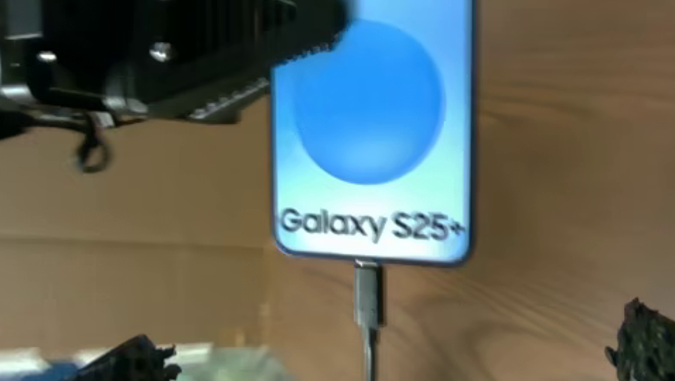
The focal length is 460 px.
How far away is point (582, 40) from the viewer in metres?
0.36

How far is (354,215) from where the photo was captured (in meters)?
0.17

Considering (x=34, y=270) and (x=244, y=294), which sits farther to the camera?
(x=244, y=294)

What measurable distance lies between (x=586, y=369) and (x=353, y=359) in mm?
364

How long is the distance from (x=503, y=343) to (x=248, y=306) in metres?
0.69

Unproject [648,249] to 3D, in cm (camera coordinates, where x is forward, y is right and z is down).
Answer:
(29.7, 21.5, 4.0)

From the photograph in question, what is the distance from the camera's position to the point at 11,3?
0.15 m

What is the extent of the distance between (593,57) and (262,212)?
74.4 cm

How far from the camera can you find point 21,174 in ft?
2.65

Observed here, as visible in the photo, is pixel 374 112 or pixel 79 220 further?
pixel 79 220

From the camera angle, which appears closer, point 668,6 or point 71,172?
point 668,6

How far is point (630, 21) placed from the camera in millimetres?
326

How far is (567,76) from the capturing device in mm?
372

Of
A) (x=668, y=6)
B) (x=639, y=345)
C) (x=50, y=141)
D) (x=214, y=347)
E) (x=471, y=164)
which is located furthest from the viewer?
(x=214, y=347)

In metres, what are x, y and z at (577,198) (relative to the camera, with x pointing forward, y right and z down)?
(0.352, 0.192, 0.006)

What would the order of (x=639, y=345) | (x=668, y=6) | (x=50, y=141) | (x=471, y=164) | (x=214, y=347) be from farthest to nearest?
(x=214, y=347) → (x=50, y=141) → (x=668, y=6) → (x=471, y=164) → (x=639, y=345)

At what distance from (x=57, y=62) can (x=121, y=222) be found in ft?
2.57

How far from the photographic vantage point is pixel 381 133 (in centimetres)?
15.7

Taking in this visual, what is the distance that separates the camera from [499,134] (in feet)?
1.43

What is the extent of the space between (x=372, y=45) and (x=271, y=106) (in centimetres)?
4.4

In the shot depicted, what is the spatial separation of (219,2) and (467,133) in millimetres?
96

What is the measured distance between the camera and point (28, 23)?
150mm

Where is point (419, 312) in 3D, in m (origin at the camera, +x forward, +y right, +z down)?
(0.518, 0.094, 0.140)
